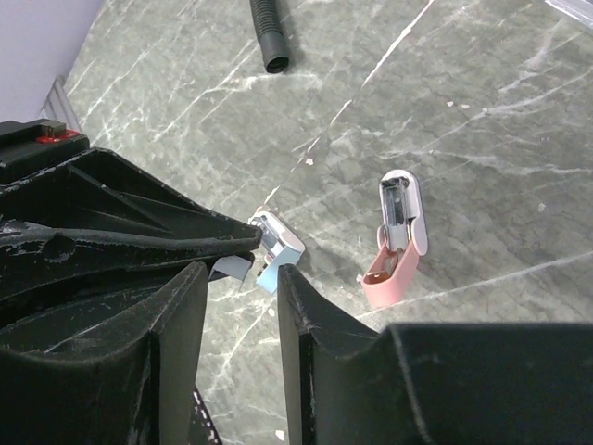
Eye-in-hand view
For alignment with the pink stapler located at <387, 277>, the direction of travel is right.
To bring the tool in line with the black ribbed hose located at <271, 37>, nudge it right.
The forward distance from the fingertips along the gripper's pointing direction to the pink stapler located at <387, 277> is 4.9 cm.
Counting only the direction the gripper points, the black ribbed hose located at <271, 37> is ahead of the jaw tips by 29.2 cm.
